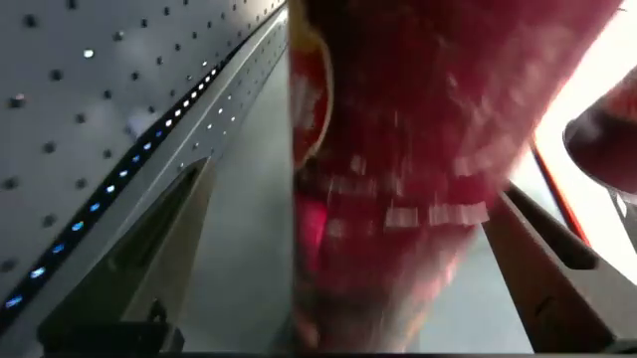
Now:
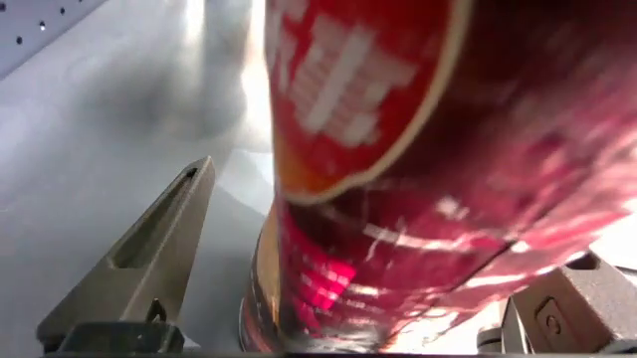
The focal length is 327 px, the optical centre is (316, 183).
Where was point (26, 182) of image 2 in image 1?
[242, 284]
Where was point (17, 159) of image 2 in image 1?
[228, 262]
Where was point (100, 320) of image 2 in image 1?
on the gripper
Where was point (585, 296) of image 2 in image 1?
on the gripper
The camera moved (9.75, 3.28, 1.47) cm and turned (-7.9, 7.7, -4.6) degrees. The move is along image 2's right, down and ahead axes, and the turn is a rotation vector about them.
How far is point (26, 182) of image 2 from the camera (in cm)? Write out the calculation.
Match in image 1: (242, 284)
Lens distortion: small
Without the rotation = (242, 284) rotated by (7.9, -7.7, 4.6) degrees = (191, 231)
Disparity in x = 191 − 26 = 165 px
Pixels from centre = 191 − 316 = -125 px
Depth = (focal length × move right − pixels from centre × move ahead) ÷ disparity = (327 × 9.75 − (-125) × 1.47) ÷ 165 = (3188.25 − (-183.75)) ÷ 165 = 3372 ÷ 165 = 20.4 cm
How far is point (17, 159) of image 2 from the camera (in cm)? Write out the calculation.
Match in image 1: (228, 262)
Lens distortion: small
Without the rotation = (228, 262) rotated by (7.9, -7.7, 4.6) degrees = (177, 209)
Disparity in x = 177 − 17 = 160 px
Pixels from centre = 177 − 316 = -139 px
Depth = (focal length × move right − pixels from centre × move ahead) ÷ disparity = (327 × 9.75 − (-139) × 1.47) ÷ 160 = (3188.25 − (-204.33)) ÷ 160 = 3392.58 ÷ 160 = 21.2 cm
